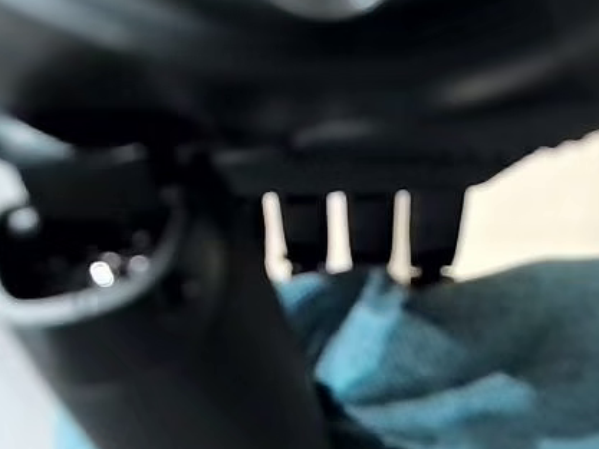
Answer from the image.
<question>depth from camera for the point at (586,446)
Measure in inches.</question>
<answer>Somewhere near 3.3 in.</answer>
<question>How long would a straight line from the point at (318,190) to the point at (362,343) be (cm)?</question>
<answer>That's roughly 4.4 cm.</answer>
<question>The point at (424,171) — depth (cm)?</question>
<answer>Around 6.6 cm.</answer>
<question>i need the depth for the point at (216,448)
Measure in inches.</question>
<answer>The camera is 2.6 in from the point at (216,448).</answer>
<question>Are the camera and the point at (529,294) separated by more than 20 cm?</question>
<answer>no</answer>
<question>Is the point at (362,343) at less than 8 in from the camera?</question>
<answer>yes</answer>
